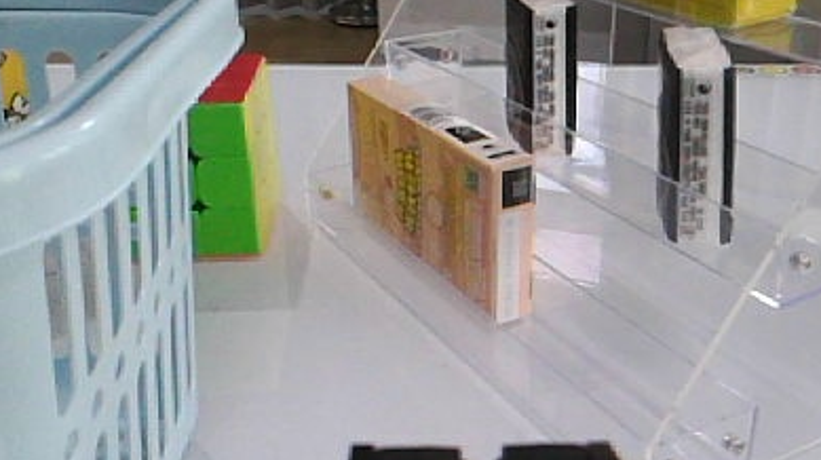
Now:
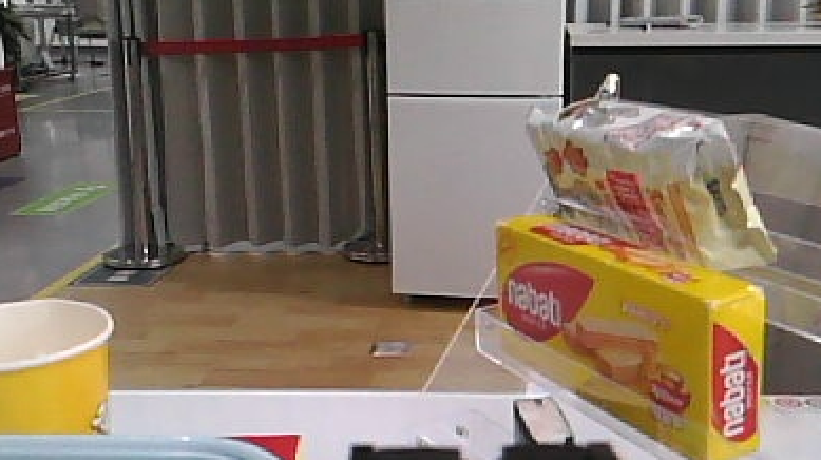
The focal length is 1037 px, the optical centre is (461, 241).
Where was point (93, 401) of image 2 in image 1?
out of view
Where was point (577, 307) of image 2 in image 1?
out of view
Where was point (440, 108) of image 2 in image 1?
out of view
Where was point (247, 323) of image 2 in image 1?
hidden
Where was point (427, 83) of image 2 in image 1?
out of view
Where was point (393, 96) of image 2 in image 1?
out of view
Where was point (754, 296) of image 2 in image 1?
out of view
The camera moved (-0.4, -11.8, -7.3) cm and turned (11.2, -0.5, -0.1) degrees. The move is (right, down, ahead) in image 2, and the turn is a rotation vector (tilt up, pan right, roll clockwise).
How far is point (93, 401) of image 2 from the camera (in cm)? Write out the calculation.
In image 1: out of view, so can't triangulate
Estimated depth ≈ 64.5 cm
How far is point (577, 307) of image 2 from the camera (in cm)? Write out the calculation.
In image 1: out of view, so can't triangulate
Estimated depth ≈ 60.0 cm
